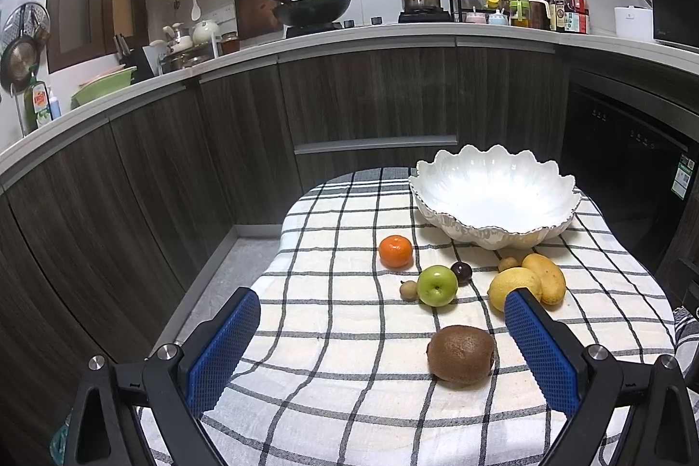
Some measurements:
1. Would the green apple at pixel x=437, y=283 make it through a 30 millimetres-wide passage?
no
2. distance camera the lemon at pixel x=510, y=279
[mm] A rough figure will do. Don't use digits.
two hundred ninety-five millimetres
